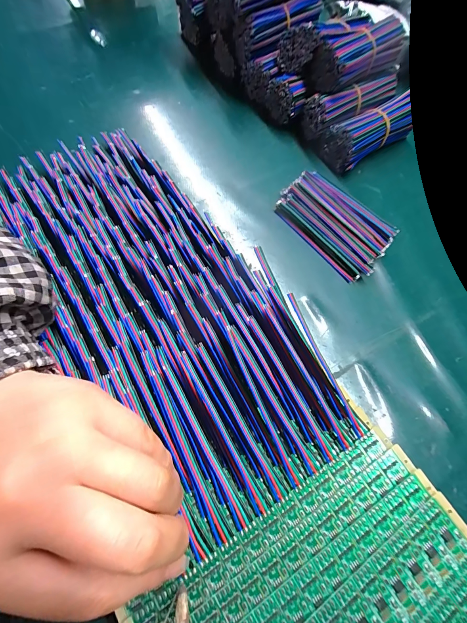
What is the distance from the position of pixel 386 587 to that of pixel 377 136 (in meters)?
0.338

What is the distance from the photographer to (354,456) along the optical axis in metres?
0.173

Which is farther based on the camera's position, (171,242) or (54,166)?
(54,166)

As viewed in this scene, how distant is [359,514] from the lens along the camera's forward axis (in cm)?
16.1

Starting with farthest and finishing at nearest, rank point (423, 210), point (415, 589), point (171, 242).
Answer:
point (423, 210), point (171, 242), point (415, 589)

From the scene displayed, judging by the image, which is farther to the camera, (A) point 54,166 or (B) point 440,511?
(A) point 54,166

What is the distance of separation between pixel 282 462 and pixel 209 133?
0.311 metres

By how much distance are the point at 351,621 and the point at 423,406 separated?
0.144 metres

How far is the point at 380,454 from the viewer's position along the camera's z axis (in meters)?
0.173

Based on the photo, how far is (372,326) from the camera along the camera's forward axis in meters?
0.251

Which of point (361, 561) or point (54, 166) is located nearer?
point (361, 561)

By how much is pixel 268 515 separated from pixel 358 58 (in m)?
0.363

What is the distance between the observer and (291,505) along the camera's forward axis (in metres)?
0.163

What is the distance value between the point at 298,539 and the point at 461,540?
8.4 centimetres

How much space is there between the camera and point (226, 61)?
32.8 cm

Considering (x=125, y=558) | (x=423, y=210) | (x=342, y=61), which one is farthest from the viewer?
(x=423, y=210)

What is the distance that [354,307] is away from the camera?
0.839 ft

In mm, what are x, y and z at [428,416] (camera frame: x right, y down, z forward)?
(146, 79, 226)

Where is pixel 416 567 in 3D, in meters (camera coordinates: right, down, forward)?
(0.091, 0.127, 0.150)

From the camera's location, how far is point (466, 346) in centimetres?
24.9

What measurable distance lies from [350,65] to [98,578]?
38.0 centimetres

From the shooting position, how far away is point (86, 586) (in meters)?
0.107

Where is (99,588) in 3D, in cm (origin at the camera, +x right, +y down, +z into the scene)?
(-4.8, 10.0, 10.8)
